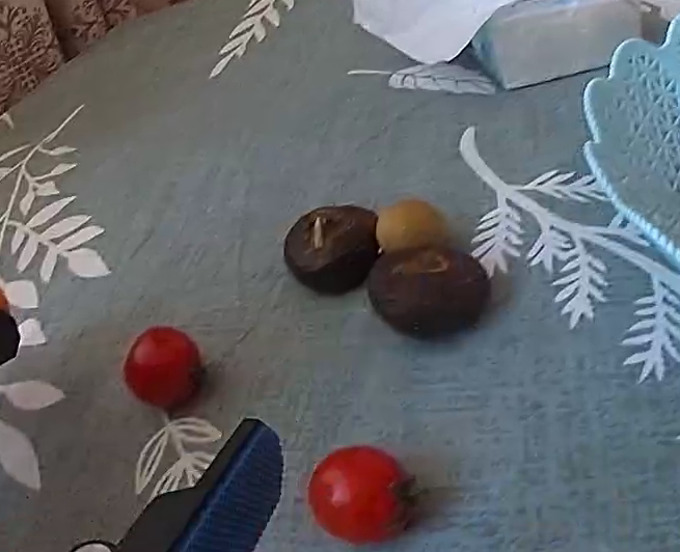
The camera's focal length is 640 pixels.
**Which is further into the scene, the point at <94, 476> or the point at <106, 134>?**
The point at <106, 134>

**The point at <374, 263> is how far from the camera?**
0.245 m

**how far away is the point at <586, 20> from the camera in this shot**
0.313 m

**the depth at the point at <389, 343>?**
0.220 m

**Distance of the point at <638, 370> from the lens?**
0.178 m

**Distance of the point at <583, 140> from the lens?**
0.276 m

